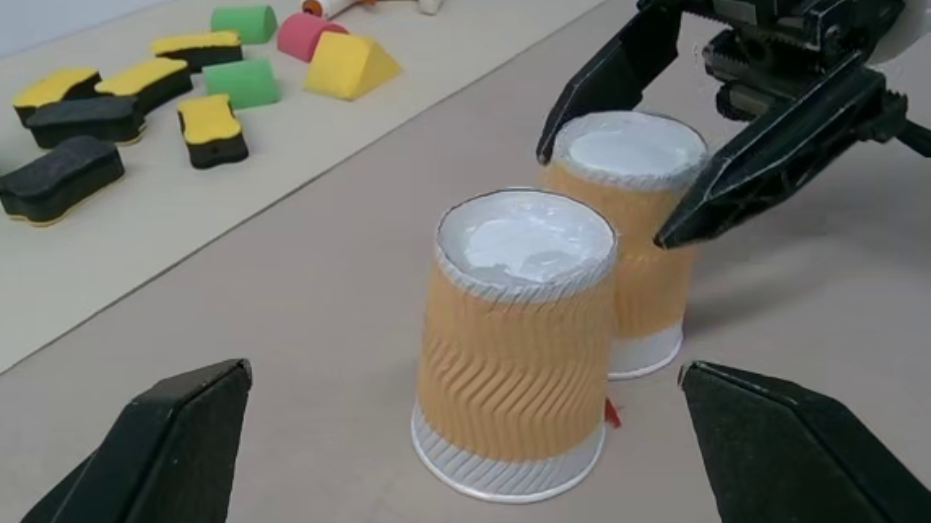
The cup seen at (506,421) is roughly 5.7 centimetres across.
Along its longest axis, the cup seen at (506,421) measures 10.5 centimetres.
